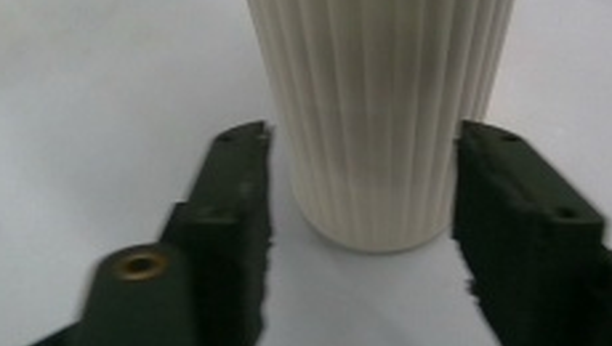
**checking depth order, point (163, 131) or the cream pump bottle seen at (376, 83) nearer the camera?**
The cream pump bottle seen at (376, 83), I think.

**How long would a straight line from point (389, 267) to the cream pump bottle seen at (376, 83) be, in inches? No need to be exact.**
4 inches

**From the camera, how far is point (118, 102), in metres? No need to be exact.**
0.21 metres or so.

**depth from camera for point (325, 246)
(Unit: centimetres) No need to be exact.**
Roughly 18 centimetres.

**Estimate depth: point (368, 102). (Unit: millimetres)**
Looks like 95 millimetres.

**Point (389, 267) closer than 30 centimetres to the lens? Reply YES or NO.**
YES

